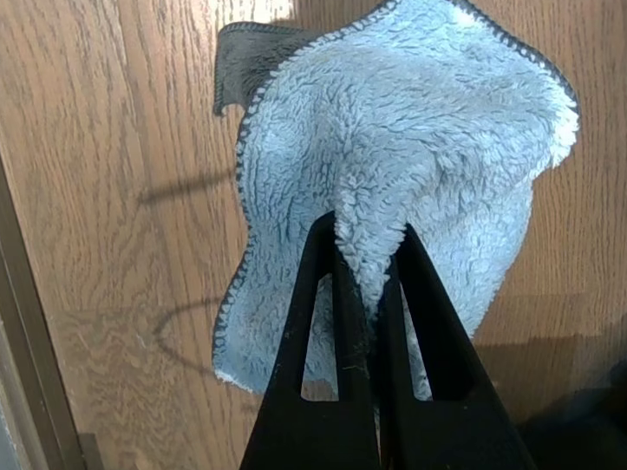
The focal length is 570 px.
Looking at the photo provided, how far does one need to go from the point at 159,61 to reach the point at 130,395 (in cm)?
31.9

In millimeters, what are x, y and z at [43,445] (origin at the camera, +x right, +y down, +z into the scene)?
(-247, 193, 509)

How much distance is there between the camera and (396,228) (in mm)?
119

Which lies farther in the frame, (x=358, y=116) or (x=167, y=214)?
(x=167, y=214)

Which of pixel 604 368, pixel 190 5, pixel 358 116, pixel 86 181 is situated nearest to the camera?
pixel 358 116

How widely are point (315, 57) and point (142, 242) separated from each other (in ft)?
1.270

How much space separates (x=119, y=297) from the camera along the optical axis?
51.1 cm

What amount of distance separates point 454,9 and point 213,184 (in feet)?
1.131

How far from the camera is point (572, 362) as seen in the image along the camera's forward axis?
54.2 centimetres

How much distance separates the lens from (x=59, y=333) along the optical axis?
524 mm

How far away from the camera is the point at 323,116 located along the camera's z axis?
134 mm

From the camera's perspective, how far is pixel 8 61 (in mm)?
433

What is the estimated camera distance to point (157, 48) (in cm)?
43.3

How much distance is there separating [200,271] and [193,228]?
41 millimetres

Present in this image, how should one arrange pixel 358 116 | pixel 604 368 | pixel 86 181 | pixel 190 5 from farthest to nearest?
1. pixel 604 368
2. pixel 86 181
3. pixel 190 5
4. pixel 358 116

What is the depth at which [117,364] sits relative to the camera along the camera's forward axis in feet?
1.766

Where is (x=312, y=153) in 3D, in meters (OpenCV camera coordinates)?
(0.000, -0.019, 0.136)

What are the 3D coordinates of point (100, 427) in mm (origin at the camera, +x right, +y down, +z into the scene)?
(-217, 197, 568)

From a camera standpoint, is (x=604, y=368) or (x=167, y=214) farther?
(x=604, y=368)

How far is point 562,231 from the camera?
19.35 inches

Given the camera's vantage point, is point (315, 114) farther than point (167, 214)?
No

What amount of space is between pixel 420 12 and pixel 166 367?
464 millimetres

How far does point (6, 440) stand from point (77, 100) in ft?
0.962
